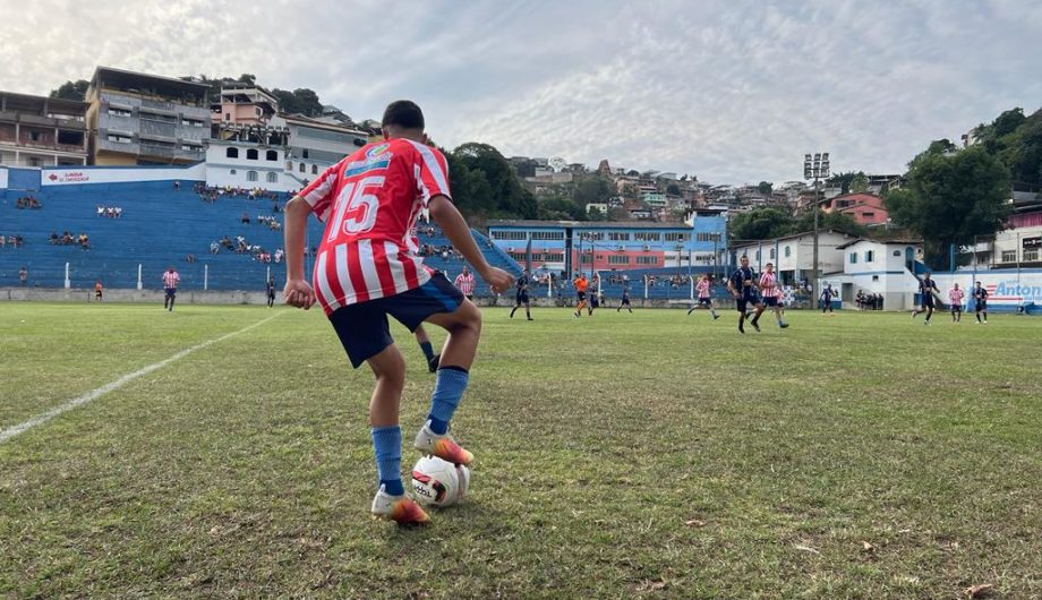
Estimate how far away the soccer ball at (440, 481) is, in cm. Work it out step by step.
Edge pixels: (410, 481), (470, 481)
Physical size: about 29.1 cm
Size in pixels = 470 - 410 = 60 px
Focal length: about 660 px
Distance = focal length * physical size / size in pixels = 660 * 29.1 / 60 = 320.1 cm
